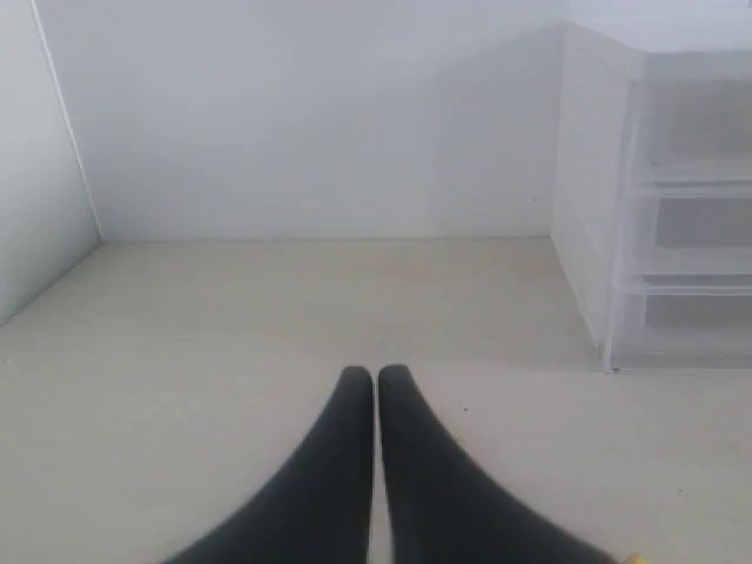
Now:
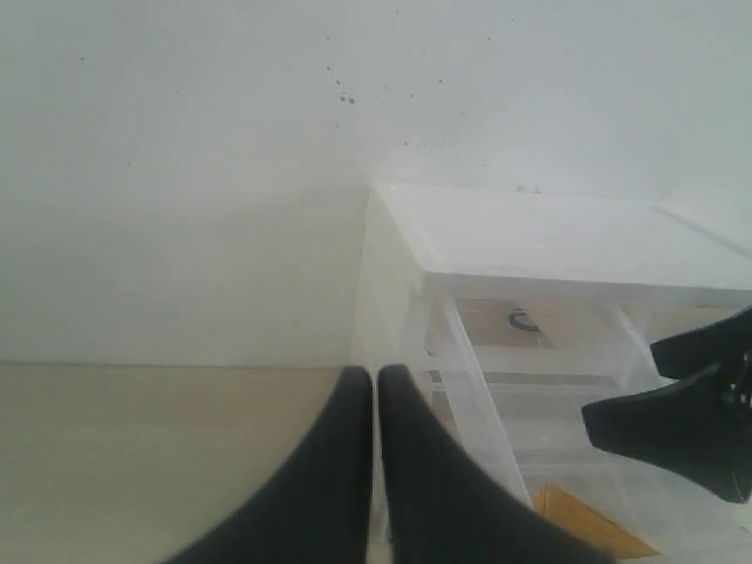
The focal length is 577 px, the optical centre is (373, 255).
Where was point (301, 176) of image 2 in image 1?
[491, 25]
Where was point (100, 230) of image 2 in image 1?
[308, 110]
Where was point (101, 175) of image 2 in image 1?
[305, 54]
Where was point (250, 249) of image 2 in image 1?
[444, 113]
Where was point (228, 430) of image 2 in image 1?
[437, 285]
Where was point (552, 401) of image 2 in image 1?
out of view
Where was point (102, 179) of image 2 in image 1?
[306, 57]
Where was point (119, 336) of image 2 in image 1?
[331, 212]
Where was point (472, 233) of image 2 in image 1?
[699, 33]
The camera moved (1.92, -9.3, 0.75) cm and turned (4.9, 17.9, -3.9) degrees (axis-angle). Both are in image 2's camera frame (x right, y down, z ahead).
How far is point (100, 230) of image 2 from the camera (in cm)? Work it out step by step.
Match in image 1: (308, 110)
Lens distortion: small
Without the rotation = (308, 110) rotated by (-4.9, -17.9, 3.9) degrees = (125, 141)
Parallax in y = 141 - 230 = -89 px
Pixels from centre = 141 - 255 = -114 px
Depth = (focal length * move down - pixels from centre * move ahead) / parallax = (577 * (-9.3) - (-114) * 0.75) / (-89) = (-5366.1 - (-85.5)) / (-89) = -5280.6 / (-89) = 59.3 cm
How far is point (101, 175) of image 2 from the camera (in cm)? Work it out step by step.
Match in image 1: (305, 54)
Lens distortion: small
Without the rotation = (305, 54) rotated by (-4.9, -17.9, 3.9) degrees = (127, 83)
Parallax in y = 83 - 175 = -92 px
Pixels from centre = 83 - 255 = -172 px
Depth = (focal length * move down - pixels from centre * move ahead) / parallax = (577 * (-9.3) - (-172) * 0.75) / (-92) = (-5366.1 - (-129)) / (-92) = -5237.1 / (-92) = 56.9 cm
